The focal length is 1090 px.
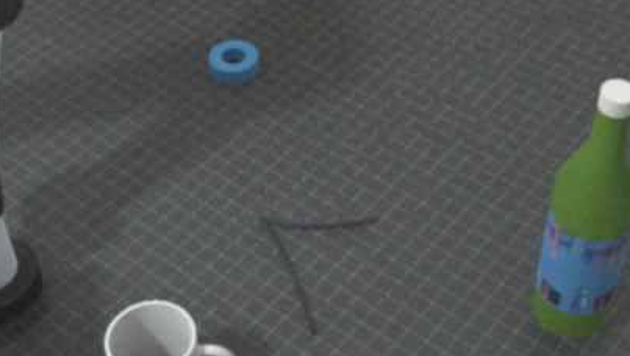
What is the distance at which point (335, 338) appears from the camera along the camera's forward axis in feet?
3.665

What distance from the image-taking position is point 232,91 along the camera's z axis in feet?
4.520

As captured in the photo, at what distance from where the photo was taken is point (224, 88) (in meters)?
1.382

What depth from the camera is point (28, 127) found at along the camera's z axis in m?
1.339

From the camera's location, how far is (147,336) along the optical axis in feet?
3.453

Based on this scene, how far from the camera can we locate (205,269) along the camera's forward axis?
1181 mm

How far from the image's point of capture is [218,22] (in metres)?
1.475

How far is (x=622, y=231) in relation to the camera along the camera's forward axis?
39.45 inches
